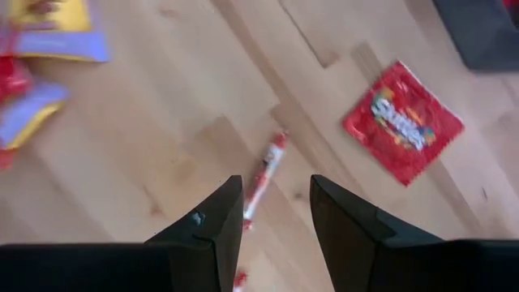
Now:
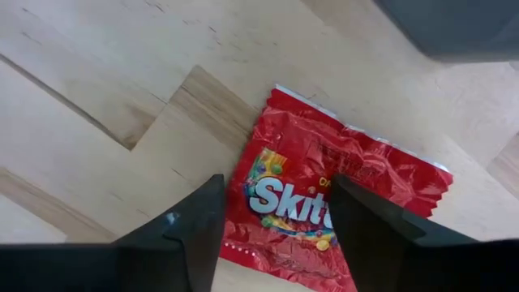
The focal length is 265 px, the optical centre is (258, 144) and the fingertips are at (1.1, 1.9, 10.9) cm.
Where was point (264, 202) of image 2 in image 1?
[378, 109]
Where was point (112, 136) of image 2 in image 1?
[316, 56]
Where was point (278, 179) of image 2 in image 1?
[388, 101]
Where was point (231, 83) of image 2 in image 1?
[378, 54]
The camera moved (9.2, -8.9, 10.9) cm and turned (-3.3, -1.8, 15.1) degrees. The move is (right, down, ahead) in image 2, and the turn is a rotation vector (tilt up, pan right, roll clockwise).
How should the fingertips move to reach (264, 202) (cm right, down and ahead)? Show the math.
In image 1: (378, 109)
Lens distortion: small
With the camera's turn undone = (378, 109) rotated by (3.3, 1.8, -15.1) degrees = (374, 61)
Parallax in y = 61 - 202 = -141 px
Pixels from centre = 61 - 144 = -83 px
Depth = (focal length * move down - pixels from centre * move ahead) / parallax = (265 * (-8.9) - (-83) * 10.9) / (-141) = (-2358.5 - (-904.7)) / (-141) = -1453.8 / (-141) = 10.3 cm
Right of the camera = (x - centre x) * depth / focal length = (264 - 258) * 10.3 / 265 = 0.2 cm
Down from the camera = (y - centre y) * depth / focal length = (202 - 144) * 10.3 / 265 = 2.3 cm
Offset = (right, down, depth) - fingertips = (0.2, 2.3, 10.3) - (1.1, 1.9, 10.9) = (-0.9, 0.4, -0.6) cm
Between the fingers? yes
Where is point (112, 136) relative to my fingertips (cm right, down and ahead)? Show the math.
In image 1: (316, 56)
Lens distortion: small
With the camera's turn undone = (316, 56) rotated by (3.3, 1.8, -15.1) degrees = (298, 25)
Parallax in x = 298 - 112 = 186 px
Pixels from centre = 298 - 258 = 40 px
Depth = (focal length * move right - pixels from centre * move ahead) / parallax = (265 * 9.2 - 40 * 10.9) / 186 = (2438 - 436) / 186 = 2002 / 186 = 10.8 cm
Right of the camera = (x - centre x) * depth / focal length = (112 - 258) * 10.8 / 265 = -6.0 cm
Down from the camera = (y - centre y) * depth / focal length = (136 - 144) * 10.8 / 265 = -0.3 cm
Offset = (right, down, depth) - fingertips = (-6.0, -0.3, 10.8) - (1.1, 1.9, 10.9) = (-7.1, -2.2, -0.1) cm
Between the fingers? no
